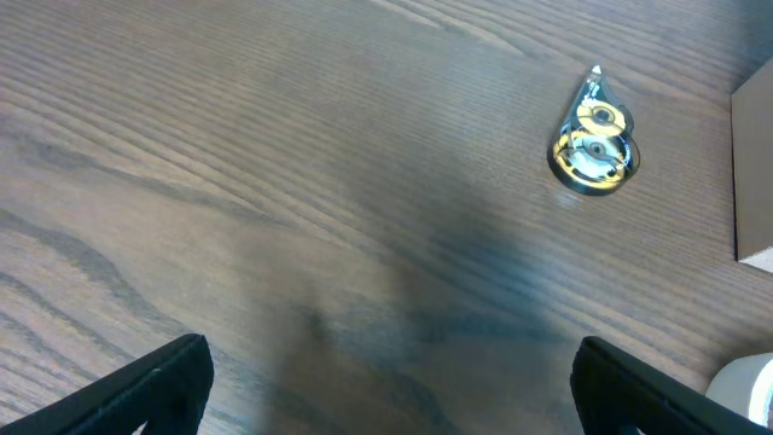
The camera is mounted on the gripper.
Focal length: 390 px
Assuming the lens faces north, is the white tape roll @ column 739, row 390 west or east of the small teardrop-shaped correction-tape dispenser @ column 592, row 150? east
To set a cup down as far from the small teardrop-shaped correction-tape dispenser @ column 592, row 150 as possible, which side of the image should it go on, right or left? left
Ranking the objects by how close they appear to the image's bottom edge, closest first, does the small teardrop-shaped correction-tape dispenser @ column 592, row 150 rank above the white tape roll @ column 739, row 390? no
